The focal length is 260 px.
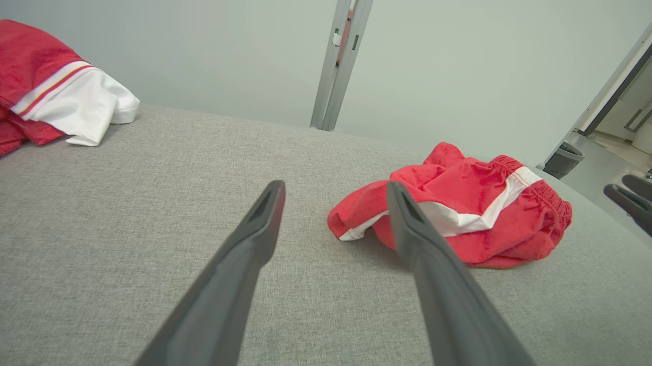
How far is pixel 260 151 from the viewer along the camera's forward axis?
0.321m

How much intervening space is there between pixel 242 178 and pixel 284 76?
45.0 centimetres

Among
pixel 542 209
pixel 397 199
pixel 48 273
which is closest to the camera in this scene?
pixel 397 199

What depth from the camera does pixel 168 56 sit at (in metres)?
0.557

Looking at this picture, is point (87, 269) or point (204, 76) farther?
point (204, 76)

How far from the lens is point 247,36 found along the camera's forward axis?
564mm

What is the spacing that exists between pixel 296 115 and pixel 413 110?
35.4 centimetres

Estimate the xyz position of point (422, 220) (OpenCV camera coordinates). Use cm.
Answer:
(3.2, 1.3, 8.5)

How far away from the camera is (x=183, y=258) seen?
0.618 ft

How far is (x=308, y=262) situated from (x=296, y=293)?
2.8 centimetres

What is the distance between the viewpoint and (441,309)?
61 mm

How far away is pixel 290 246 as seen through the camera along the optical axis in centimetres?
21.9

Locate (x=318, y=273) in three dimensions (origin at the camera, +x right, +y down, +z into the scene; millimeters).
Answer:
(-6, 73, 206)

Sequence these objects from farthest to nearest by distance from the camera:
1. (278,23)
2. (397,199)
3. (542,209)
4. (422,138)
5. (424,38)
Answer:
(422,138) → (424,38) → (278,23) → (542,209) → (397,199)

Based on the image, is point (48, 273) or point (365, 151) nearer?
point (48, 273)

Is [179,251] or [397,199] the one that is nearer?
[397,199]

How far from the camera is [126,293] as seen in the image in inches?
6.36

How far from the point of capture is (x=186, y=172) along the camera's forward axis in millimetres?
257

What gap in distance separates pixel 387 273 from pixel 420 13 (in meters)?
0.646

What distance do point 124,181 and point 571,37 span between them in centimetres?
114.1

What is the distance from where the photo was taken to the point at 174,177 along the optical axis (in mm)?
248

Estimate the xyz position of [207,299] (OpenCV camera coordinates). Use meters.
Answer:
(-0.028, 0.027, 0.060)

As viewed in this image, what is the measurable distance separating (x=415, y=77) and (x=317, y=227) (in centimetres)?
62.4
